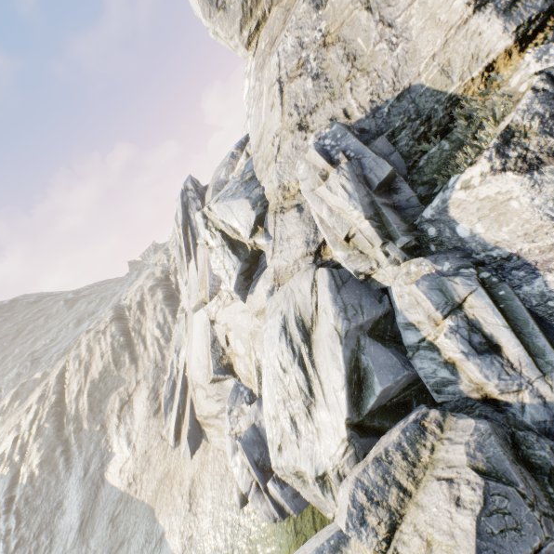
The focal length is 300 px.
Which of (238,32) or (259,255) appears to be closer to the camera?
(259,255)

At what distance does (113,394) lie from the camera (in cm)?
2629

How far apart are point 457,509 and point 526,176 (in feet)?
17.7

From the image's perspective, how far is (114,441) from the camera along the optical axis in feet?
73.5

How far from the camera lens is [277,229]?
35.9 feet

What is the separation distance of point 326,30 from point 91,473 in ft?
96.4

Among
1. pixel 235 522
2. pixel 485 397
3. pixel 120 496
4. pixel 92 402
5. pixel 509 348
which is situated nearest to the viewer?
pixel 509 348

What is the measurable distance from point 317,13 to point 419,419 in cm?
1199

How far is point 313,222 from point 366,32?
522 cm

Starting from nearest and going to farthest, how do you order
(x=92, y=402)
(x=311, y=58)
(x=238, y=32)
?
(x=311, y=58), (x=238, y=32), (x=92, y=402)

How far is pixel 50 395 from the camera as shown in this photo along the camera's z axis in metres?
32.5

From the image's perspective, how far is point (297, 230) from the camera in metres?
10.1

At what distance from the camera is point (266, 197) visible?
11856 mm

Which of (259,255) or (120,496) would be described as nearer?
(259,255)

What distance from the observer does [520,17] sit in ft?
18.4

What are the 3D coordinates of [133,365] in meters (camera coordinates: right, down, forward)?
(-13.52, 8.32, 27.55)

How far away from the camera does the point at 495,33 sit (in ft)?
18.8

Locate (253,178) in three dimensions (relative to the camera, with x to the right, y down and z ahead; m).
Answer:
(-1.09, -4.46, 13.38)

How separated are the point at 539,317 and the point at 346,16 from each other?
9.17m

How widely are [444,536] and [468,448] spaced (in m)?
1.22

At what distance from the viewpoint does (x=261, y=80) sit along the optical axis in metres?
13.1

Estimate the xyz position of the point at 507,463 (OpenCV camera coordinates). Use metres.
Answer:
(3.18, 2.57, 4.17)

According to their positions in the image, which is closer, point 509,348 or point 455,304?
point 509,348
